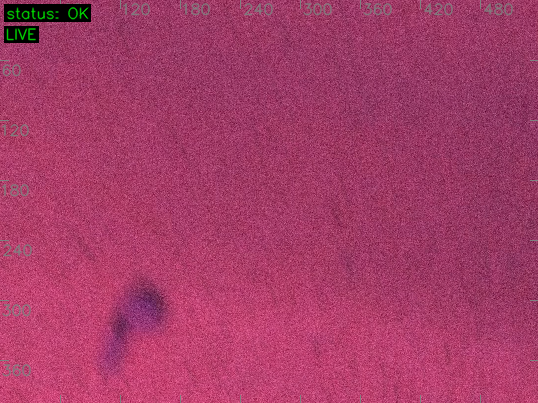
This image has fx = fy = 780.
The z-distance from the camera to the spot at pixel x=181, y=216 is 0.309 meters.
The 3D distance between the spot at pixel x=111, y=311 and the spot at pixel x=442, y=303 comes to 0.126 meters.
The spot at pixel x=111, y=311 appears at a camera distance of 0.294 meters.
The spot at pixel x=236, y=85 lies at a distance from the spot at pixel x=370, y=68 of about 0.057 meters.
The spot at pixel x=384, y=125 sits 0.326 meters from the camera.
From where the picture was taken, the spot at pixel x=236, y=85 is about 0.332 meters away.
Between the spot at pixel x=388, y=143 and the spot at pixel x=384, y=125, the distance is 0.008 meters.
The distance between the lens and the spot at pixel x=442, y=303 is 0.298 meters.
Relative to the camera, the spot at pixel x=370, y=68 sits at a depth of 0.336 meters.
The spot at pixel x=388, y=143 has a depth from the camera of 0.323 meters.
